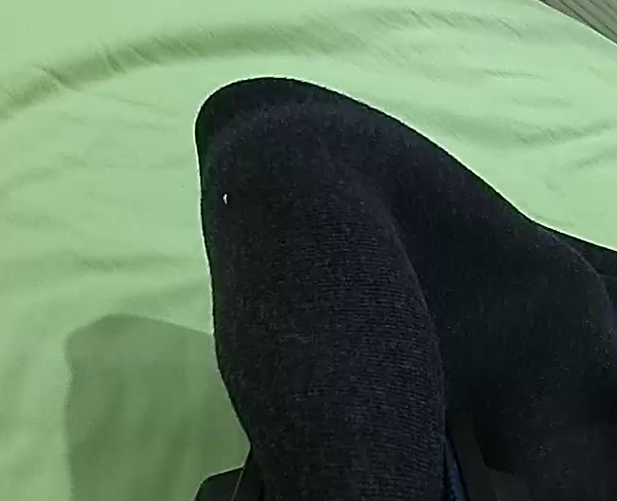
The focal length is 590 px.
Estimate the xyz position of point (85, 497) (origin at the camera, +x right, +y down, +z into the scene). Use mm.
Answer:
(-77, 82, 175)

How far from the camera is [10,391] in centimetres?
18.6

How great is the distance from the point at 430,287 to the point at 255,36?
0.278 metres

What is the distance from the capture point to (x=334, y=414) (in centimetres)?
9.6

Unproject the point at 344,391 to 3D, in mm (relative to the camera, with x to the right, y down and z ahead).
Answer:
(6, 24, 98)

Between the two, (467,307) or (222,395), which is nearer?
(467,307)

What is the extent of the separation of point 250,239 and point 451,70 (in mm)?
351

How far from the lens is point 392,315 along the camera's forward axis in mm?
108

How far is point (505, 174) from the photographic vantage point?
37.0cm

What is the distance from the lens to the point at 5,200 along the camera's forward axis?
0.230m

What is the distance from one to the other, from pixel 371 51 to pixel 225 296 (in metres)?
0.324

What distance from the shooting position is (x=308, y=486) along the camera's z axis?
9.2cm

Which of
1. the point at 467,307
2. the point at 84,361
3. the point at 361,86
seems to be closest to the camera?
the point at 467,307

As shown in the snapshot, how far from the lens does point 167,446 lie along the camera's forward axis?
19.8 centimetres

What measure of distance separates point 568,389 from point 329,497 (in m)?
0.070

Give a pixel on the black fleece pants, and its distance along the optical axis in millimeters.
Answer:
(472, 321), 126 millimeters

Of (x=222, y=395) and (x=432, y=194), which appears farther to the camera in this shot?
(x=222, y=395)

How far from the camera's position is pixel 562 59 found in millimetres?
483
